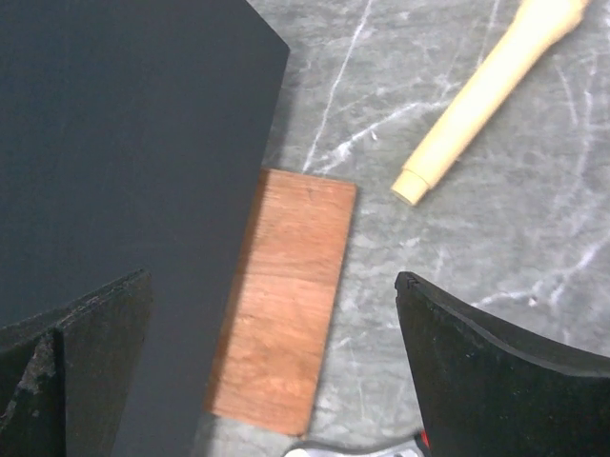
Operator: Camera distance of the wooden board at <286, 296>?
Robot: 35.8cm
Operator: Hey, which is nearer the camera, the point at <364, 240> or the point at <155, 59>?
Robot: the point at <155, 59>
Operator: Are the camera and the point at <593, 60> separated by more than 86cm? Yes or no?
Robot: no
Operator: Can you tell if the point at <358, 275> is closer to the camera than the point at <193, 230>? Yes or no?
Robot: no
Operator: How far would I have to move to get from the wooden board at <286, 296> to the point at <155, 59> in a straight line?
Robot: 21.0cm
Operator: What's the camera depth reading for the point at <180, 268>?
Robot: 29.5cm
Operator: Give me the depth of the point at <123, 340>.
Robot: 12.0cm
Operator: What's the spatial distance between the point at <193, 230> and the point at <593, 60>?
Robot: 37.5cm
